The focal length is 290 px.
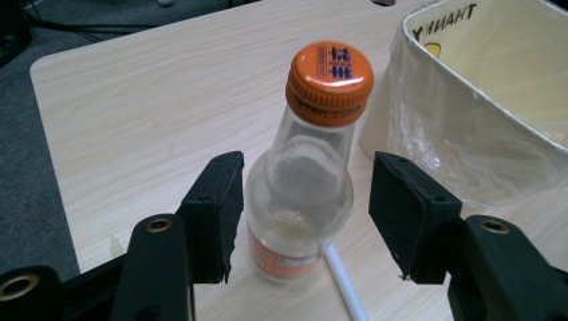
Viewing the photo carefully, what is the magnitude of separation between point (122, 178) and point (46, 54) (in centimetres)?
143.9

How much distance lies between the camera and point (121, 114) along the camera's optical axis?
33.8 centimetres

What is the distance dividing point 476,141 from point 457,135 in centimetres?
1.2

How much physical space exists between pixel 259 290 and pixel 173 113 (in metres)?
0.223

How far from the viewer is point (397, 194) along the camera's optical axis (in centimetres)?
8.6

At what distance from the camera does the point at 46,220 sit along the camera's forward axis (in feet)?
2.957

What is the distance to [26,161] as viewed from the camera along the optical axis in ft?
3.299

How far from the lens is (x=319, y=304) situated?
246 mm

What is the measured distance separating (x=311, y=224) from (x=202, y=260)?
82 millimetres

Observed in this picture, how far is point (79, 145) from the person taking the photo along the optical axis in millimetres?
312

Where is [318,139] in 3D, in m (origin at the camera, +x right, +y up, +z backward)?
(0.013, 0.008, -0.113)

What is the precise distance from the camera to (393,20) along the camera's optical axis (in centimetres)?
48.7

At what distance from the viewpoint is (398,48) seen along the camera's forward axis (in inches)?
9.01

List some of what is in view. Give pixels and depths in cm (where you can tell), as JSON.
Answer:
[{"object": "orange cap", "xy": [330, 75], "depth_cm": 9.5}, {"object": "white container", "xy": [462, 126], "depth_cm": 20.1}, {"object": "table", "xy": [134, 121], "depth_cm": 33.5}, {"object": "white straw", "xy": [344, 284], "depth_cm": 25.0}, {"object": "clear glass bottle", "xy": [300, 201]}]

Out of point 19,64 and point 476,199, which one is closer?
point 476,199

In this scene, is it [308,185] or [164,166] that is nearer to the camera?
[308,185]

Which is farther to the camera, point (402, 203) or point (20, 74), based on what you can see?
point (20, 74)

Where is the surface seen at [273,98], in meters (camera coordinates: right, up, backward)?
(-0.013, 0.079, -0.370)
